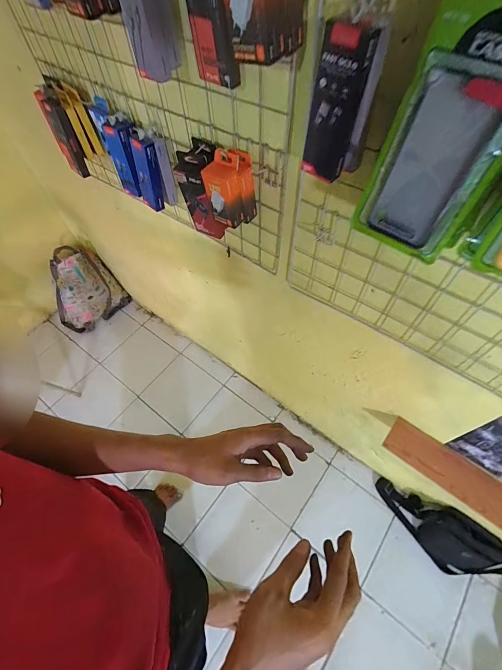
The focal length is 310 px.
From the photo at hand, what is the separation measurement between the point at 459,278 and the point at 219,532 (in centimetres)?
125.1

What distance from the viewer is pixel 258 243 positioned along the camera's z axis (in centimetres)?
72.0

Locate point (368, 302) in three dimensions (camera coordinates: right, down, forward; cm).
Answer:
(24.0, -6.7, 63.5)

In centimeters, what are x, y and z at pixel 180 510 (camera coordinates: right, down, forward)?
(-28.1, 70.4, 124.5)

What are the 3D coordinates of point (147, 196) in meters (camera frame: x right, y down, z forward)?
(-0.252, -0.337, 0.756)

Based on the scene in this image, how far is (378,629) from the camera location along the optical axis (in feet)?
3.46

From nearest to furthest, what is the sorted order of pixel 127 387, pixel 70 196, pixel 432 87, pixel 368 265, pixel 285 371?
pixel 432 87, pixel 368 265, pixel 285 371, pixel 70 196, pixel 127 387

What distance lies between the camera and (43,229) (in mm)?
1490

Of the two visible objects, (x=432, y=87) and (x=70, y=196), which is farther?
(x=70, y=196)

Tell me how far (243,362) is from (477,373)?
91.3 centimetres

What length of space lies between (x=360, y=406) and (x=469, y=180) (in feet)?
2.53

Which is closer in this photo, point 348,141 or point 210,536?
point 348,141

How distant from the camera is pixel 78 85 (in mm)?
705

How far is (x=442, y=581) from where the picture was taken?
1112 mm

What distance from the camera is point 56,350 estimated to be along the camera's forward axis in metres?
1.70

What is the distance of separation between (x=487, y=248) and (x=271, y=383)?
1060mm

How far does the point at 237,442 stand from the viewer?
0.36m

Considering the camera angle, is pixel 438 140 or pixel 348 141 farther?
pixel 348 141

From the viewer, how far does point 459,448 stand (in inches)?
31.72

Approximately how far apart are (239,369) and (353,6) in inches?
50.25

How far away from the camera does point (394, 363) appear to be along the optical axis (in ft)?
2.38

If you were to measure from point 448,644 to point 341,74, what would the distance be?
1567mm

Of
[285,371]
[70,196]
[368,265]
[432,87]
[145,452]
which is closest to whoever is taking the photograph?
[432,87]
